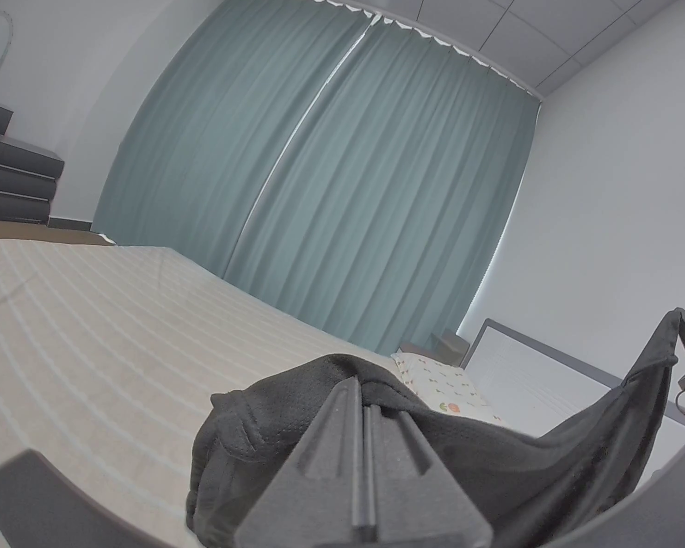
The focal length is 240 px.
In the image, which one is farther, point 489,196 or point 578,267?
point 489,196

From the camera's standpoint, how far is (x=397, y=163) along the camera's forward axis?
1534 mm

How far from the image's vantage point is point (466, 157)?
151.3 centimetres

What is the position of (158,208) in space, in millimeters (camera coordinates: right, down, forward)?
(-1479, -502, 1625)

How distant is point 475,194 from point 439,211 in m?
0.328

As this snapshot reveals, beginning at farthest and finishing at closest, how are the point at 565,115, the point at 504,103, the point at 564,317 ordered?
the point at 504,103
the point at 565,115
the point at 564,317

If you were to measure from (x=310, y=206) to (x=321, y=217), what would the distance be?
0.348 feet

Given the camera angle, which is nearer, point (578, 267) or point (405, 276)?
point (578, 267)

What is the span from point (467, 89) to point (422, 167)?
86.8 centimetres

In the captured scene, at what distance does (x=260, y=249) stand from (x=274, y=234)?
140mm

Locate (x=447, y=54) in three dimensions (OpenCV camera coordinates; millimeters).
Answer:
(856, -1856, 1431)

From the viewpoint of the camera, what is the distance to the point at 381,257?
1.594 metres

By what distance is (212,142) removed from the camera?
156.7cm

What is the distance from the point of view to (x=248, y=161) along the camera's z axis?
5.143 ft

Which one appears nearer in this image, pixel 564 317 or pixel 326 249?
pixel 564 317

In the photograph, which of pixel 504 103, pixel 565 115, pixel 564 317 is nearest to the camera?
pixel 564 317

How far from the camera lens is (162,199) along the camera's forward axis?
1619 mm

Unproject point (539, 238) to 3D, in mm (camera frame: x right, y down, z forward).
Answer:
(1146, -199, 1122)

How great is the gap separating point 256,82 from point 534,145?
230.5 centimetres

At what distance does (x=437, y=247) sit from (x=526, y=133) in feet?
4.314

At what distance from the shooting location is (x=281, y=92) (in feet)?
4.968

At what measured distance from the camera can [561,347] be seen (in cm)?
72.6

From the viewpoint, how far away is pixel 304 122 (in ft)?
5.015
